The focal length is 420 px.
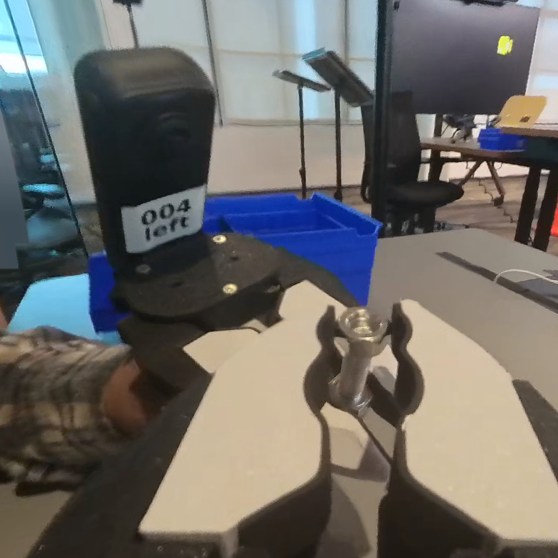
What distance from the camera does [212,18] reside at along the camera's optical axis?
469.7cm

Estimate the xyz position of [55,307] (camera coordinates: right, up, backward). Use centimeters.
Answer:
(-25.0, -4.4, -55.8)

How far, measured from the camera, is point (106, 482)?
0.073m

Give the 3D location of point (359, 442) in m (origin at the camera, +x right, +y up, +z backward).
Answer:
(0.029, -0.057, -0.133)

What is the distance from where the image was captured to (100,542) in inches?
2.46

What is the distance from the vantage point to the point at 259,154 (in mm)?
5092

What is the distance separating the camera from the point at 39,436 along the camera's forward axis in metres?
0.261

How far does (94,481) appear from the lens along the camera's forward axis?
73mm

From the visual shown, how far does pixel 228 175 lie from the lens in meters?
5.092

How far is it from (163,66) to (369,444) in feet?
0.492

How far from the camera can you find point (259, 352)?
103 millimetres

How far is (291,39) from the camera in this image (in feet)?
16.002

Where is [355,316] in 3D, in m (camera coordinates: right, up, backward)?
(0.026, -0.013, -0.131)
